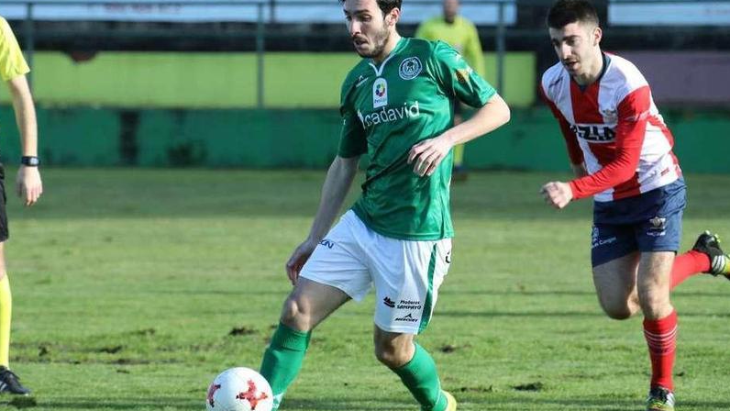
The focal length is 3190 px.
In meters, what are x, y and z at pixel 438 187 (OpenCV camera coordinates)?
(0.29, -0.07, 12.73)

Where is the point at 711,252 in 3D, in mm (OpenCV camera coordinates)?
(1890, 258, 17420)

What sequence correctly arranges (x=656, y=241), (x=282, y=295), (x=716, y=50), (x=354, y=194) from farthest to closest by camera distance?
(x=716, y=50) → (x=354, y=194) → (x=282, y=295) → (x=656, y=241)

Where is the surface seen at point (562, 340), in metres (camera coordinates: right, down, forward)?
(1.16, 0.80, 18.80)

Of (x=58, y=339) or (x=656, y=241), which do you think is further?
(x=58, y=339)

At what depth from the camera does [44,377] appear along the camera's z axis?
16.6 metres

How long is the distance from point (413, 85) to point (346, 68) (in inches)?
1351

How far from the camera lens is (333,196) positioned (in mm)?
13289

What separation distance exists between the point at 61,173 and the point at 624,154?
99.5 feet

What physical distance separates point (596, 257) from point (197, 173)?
2878 centimetres

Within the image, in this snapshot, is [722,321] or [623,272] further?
[722,321]

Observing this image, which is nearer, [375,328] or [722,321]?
[375,328]

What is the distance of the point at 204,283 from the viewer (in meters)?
23.9

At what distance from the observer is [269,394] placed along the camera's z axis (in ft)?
40.6

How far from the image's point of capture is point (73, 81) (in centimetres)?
4794

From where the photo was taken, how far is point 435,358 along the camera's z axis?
17.8 meters

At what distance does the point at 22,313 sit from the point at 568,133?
665 cm

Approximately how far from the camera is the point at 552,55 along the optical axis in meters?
46.0

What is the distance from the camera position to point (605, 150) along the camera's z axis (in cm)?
1488

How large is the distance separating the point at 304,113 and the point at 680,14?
5501 millimetres

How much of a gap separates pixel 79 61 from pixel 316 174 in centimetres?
582

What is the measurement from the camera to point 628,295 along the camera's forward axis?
15.4 meters

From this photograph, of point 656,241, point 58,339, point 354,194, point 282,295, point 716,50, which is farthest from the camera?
point 716,50
